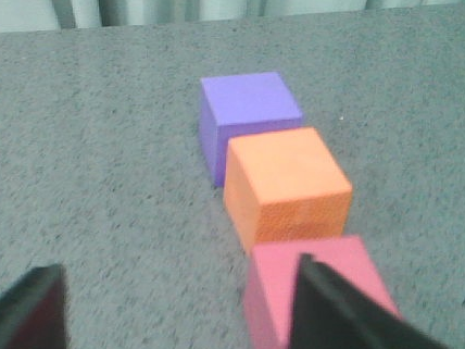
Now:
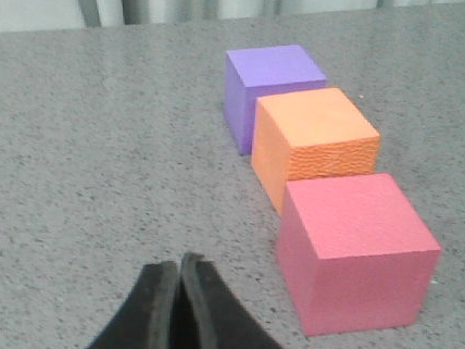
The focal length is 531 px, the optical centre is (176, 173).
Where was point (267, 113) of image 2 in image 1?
[238, 159]
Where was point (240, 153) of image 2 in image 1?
[213, 186]
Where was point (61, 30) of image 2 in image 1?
[34, 33]
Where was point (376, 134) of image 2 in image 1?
[348, 186]
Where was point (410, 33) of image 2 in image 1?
[396, 41]
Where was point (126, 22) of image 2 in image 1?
[103, 23]
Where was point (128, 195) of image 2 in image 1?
[95, 234]
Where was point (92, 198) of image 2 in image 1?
[57, 237]
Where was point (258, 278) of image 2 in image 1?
[223, 334]
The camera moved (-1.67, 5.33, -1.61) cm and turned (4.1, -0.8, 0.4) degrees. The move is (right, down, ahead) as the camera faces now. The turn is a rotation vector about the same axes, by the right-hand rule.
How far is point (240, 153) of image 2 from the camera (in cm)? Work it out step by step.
Same point in image 1: (213, 186)
Lens distortion: small
With the camera's turn undone = (213, 186) rotated by (-4.1, 0.8, -0.4) degrees = (221, 224)
Shift in y = 224 - 153 = 71 px
Pixels from centre = 224 - 173 = 51 px
Depth = (focal length * move down - pixels from centre * move ahead) / shift = (531 * 5.33 - 51 * (-1.61)) / 71 = (2830.23 - (-82.11)) / 71 = 2912.34 / 71 = 41.0 cm
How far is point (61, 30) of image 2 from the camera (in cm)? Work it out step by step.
Same point in image 1: (34, 33)
Lens distortion: small
With the camera's turn undone = (34, 33) rotated by (-4.1, 0.8, -0.4) degrees = (43, 74)
Shift in y = 74 - 30 = 44 px
Pixels from centre = 74 - 173 = -99 px
Depth = (focal length * move down - pixels from centre * move ahead) / shift = (531 * 5.33 - (-99) * (-1.61)) / 44 = (2830.23 - 159.39) / 44 = 2670.84 / 44 = 60.7 cm
